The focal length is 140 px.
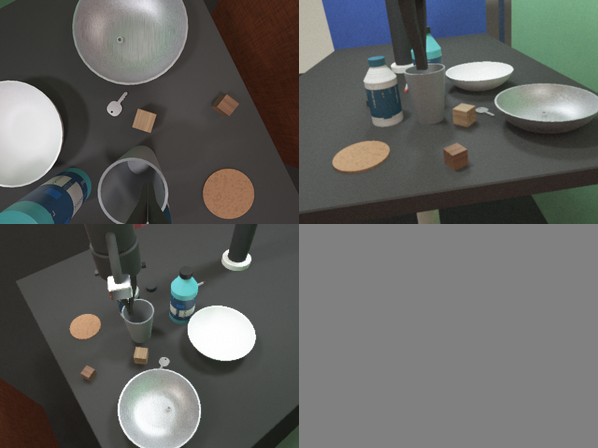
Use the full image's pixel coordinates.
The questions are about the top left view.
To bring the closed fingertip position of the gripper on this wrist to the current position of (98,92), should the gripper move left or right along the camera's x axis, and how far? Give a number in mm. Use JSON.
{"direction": "left", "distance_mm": 89}

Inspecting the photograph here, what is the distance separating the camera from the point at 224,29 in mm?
657

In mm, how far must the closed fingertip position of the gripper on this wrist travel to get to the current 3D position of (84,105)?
181

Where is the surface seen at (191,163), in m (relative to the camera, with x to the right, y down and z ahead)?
(0.073, 0.090, 0.249)

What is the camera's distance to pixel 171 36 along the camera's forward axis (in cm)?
23.1

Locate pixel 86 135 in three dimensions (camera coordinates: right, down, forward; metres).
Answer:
(-0.111, 0.041, 0.254)

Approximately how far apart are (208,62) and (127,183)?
23.6 centimetres

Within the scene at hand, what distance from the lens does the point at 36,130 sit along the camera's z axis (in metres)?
0.253

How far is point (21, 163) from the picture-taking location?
246mm

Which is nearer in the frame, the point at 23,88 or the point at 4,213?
the point at 4,213

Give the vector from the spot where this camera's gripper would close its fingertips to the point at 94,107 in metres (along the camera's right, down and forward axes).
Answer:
(-0.096, -0.091, 0.105)

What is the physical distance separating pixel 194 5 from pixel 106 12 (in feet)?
0.486

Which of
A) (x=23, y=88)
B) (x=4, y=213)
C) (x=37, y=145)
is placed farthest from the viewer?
(x=37, y=145)

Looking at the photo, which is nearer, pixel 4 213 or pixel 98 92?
pixel 4 213

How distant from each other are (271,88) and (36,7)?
0.752 metres

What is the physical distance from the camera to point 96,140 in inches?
9.98

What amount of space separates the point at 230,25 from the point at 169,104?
597 mm

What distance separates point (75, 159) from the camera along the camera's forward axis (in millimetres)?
255

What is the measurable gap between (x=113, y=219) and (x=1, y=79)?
303 mm

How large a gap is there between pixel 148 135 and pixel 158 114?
39 mm

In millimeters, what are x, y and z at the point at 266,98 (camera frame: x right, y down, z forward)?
(498, -57, 612)

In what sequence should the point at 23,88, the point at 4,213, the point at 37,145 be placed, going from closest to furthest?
the point at 4,213 < the point at 23,88 < the point at 37,145

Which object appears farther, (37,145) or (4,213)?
(37,145)

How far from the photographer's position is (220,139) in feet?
0.809

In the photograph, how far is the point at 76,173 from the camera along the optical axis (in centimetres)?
24.0

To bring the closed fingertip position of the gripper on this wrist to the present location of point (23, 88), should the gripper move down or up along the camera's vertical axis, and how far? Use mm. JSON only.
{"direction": "up", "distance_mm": 120}

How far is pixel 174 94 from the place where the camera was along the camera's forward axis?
248 millimetres
